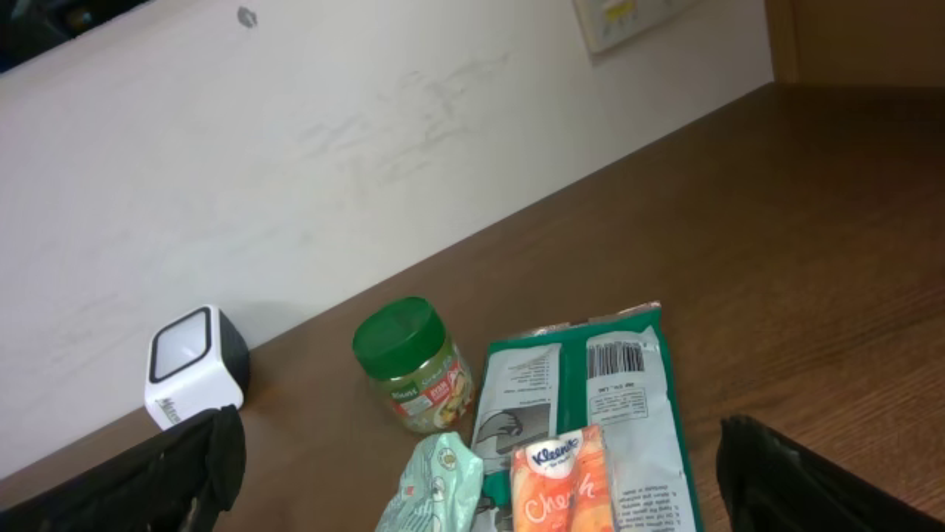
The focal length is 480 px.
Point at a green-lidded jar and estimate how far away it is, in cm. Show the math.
Location: (411, 361)
Edge pixels: (378, 390), (453, 343)
Span in pixels = sqrt((453 - 378)**2 + (390 - 343)**2) = 89 px
True span ~ 6.2 cm
Distance = focal length * true span / span in pixels = 480 * 6.2 / 89 = 33.4 cm
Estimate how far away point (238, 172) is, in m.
0.556
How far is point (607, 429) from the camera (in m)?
0.273
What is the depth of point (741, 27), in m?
0.620
